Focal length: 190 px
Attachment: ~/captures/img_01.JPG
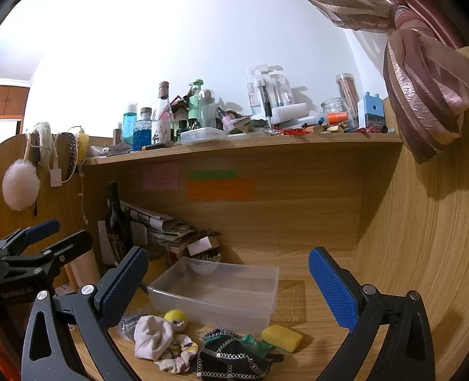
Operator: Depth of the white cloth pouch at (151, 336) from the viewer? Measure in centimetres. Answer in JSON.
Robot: {"answer_cm": 21.4}
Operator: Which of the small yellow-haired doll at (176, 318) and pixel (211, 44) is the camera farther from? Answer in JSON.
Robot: {"answer": "pixel (211, 44)"}
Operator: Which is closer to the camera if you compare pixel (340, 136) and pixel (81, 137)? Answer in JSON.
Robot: {"answer": "pixel (340, 136)"}
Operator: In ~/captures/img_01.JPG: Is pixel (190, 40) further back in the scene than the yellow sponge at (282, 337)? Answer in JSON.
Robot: {"answer": true}
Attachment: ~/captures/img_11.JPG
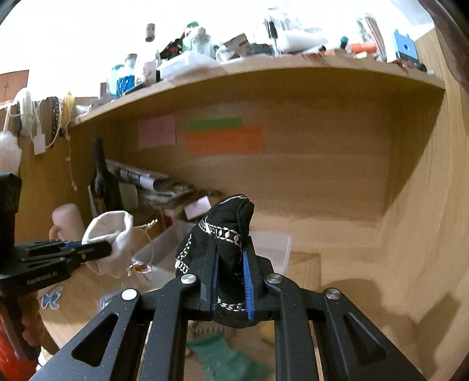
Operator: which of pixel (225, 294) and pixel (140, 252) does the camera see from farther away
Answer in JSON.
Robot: {"answer": "pixel (140, 252)"}
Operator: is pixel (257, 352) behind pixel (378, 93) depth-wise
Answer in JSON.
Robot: {"answer": false}
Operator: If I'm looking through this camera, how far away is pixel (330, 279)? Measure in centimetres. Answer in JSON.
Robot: {"answer_cm": 30.9}
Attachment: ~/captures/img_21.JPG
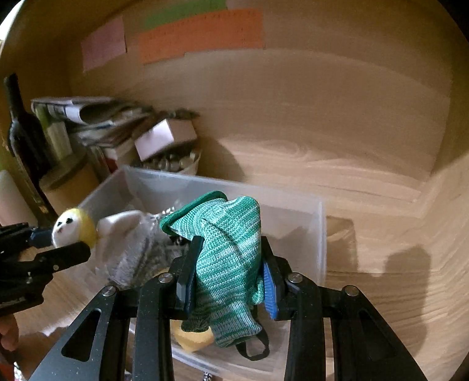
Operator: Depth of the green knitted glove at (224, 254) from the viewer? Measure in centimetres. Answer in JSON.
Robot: {"answer_cm": 8.9}
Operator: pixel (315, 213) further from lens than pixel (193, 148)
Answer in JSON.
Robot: {"answer": false}
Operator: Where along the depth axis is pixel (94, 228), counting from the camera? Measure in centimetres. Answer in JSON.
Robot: {"answer_cm": 13.9}
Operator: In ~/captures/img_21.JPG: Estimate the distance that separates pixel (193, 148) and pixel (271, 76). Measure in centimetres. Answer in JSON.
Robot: {"answer_cm": 15.7}
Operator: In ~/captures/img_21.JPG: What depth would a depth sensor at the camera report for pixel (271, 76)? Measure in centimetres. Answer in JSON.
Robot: {"answer_cm": 21.8}
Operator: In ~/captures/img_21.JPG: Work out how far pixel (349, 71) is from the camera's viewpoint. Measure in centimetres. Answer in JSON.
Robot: {"answer_cm": 17.7}
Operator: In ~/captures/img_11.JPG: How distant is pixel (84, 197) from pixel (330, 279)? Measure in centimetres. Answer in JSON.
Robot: {"answer_cm": 64.0}
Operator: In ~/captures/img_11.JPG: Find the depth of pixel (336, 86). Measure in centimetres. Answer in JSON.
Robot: {"answer_cm": 25.0}
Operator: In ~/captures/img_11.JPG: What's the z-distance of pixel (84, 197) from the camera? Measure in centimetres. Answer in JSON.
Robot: {"answer_cm": 41.6}
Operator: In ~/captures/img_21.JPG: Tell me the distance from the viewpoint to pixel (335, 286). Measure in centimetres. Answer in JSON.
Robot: {"answer_cm": 16.2}
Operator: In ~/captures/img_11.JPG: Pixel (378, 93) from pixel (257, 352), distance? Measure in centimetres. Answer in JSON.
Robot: {"answer_cm": 45.9}
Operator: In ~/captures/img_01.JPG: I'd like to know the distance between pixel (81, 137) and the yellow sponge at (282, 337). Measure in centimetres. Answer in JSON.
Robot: {"answer_cm": 65.6}
